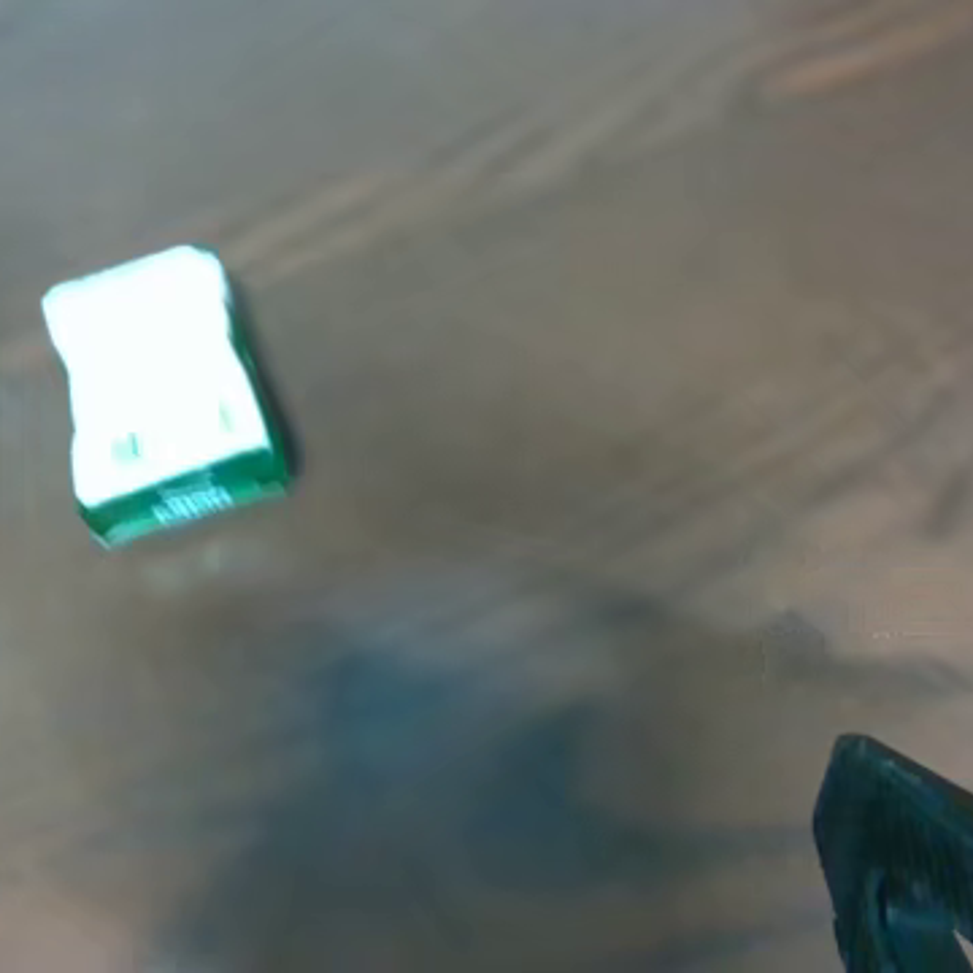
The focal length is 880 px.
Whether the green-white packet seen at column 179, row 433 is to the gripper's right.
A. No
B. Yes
A
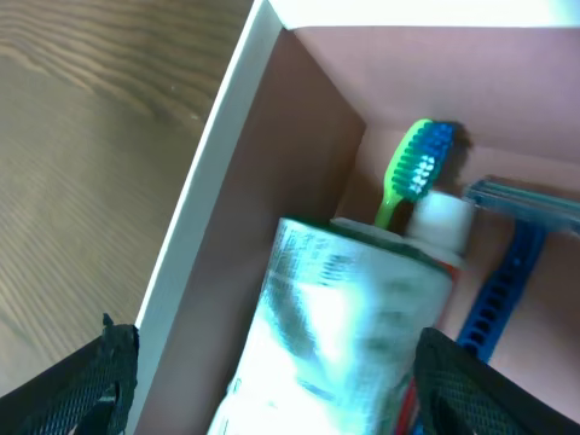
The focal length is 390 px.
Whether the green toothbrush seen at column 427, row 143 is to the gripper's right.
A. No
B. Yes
B
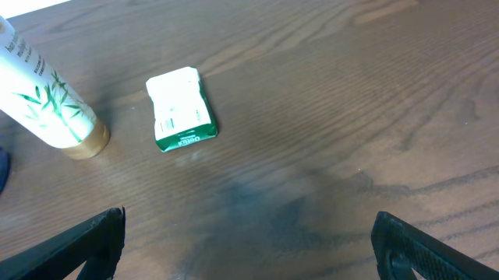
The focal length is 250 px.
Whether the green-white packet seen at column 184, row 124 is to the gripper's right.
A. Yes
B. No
B
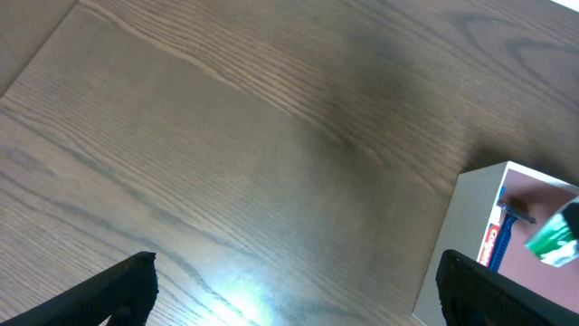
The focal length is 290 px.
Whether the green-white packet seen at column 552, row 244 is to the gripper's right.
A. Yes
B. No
A
